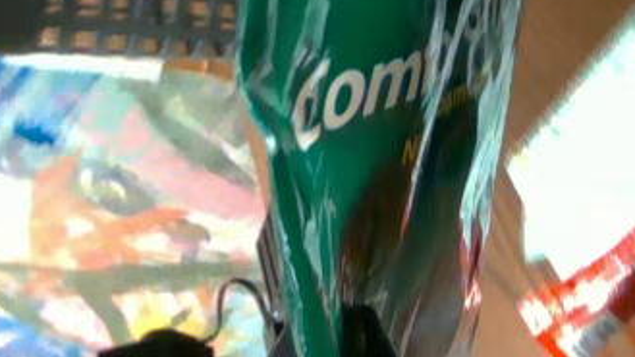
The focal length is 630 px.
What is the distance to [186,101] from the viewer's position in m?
0.99

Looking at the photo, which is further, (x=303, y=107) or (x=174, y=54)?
(x=174, y=54)

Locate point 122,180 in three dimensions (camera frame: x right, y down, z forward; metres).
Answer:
(-0.331, 0.002, 1.071)

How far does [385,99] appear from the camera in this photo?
7.9 cm

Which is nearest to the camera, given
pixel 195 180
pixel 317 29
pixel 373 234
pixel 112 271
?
pixel 317 29

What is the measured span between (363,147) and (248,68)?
0.02 meters

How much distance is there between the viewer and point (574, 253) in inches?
9.47

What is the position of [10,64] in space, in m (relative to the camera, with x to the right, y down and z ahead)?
(-0.443, -0.165, 0.894)

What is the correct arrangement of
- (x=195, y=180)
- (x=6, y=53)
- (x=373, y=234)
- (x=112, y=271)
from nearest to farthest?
(x=373, y=234), (x=6, y=53), (x=195, y=180), (x=112, y=271)

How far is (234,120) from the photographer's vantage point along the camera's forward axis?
3.395 ft

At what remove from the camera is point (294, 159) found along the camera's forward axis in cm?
7.0

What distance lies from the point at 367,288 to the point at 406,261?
0.048ft

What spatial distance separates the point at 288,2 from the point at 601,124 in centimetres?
20.5

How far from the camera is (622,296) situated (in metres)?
0.22

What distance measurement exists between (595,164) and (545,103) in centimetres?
7.2

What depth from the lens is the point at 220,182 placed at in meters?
1.12

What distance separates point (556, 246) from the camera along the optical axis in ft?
0.82

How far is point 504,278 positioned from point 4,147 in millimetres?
887

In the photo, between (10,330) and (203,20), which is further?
(10,330)

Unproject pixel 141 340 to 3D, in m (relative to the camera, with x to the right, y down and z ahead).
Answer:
(-0.129, 0.118, 0.471)

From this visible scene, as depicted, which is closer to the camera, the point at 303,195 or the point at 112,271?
the point at 303,195

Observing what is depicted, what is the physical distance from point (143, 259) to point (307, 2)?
1.19m

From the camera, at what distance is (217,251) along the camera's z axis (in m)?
1.23
